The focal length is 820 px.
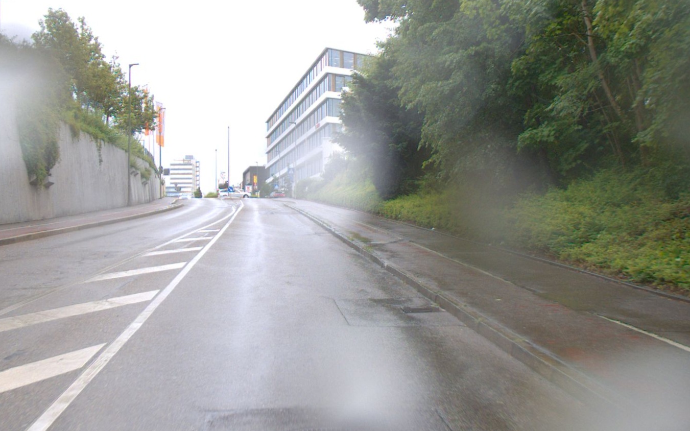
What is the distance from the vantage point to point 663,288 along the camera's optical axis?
10771 mm

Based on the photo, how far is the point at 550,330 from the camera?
814 cm

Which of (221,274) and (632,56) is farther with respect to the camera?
(632,56)

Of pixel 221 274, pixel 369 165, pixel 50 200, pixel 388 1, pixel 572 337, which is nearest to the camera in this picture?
pixel 572 337

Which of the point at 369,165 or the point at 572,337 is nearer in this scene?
the point at 572,337

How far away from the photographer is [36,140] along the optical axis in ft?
96.1

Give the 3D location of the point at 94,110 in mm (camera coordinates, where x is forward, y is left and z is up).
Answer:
(45808, 14143, 5622)

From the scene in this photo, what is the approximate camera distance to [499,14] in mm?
20569

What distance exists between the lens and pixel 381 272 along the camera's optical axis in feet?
48.1

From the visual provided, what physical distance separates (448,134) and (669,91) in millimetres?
13078

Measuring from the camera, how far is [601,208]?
17.4m

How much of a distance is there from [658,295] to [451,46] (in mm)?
15162

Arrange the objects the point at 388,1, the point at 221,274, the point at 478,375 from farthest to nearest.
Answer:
the point at 388,1 > the point at 221,274 > the point at 478,375

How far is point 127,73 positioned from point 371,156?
2191cm

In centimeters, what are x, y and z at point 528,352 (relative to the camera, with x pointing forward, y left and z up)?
(760, -166, -118)

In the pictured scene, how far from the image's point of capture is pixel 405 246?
18.8 meters

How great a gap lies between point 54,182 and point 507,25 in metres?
18.8

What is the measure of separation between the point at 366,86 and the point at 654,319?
30.3 metres

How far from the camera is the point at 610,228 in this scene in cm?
1547

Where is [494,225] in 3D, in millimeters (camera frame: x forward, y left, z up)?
(19437, -3484, -217)

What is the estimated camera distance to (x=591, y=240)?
619 inches

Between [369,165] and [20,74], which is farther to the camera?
[369,165]

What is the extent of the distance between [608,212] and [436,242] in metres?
4.96
